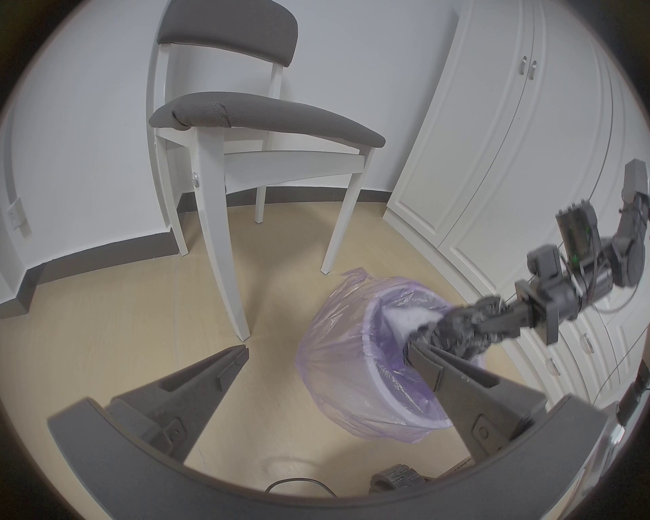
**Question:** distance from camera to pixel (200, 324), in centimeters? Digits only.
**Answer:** 36.6

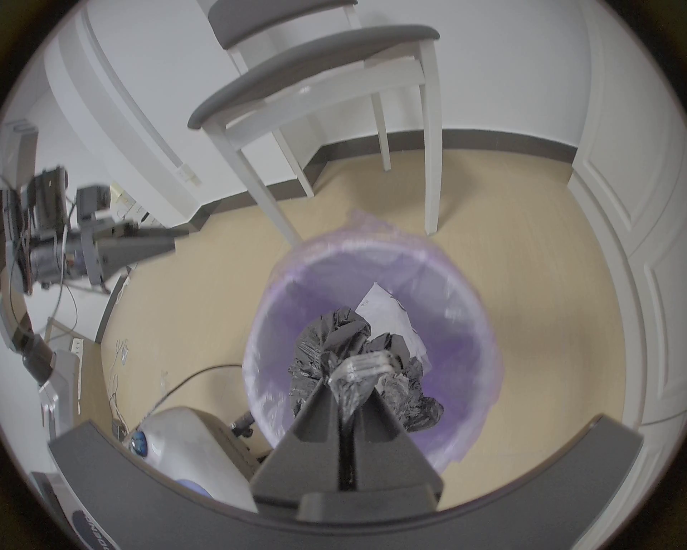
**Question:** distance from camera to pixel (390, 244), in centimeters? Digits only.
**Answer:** 19.0

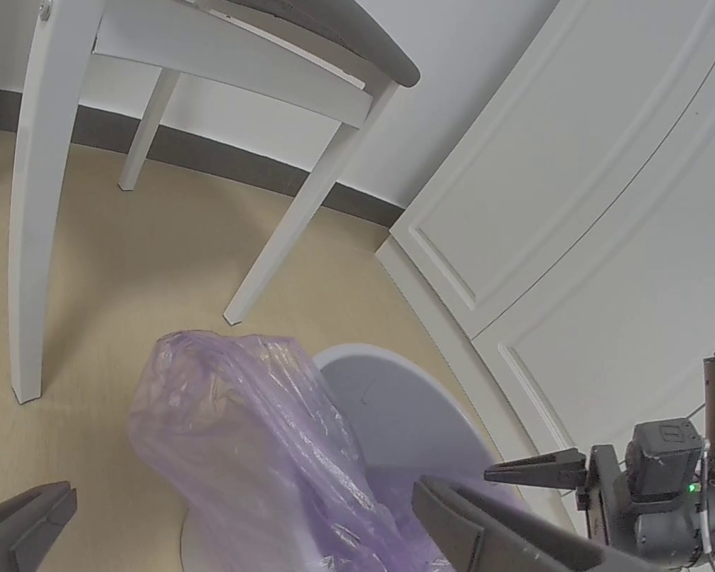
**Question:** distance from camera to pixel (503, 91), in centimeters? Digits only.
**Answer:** 89.2

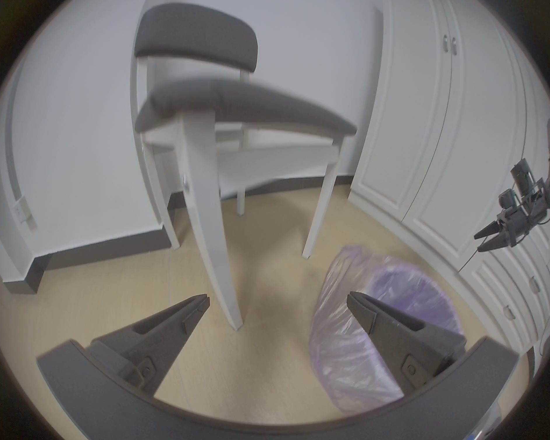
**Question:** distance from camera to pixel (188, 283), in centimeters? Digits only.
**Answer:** 40.2

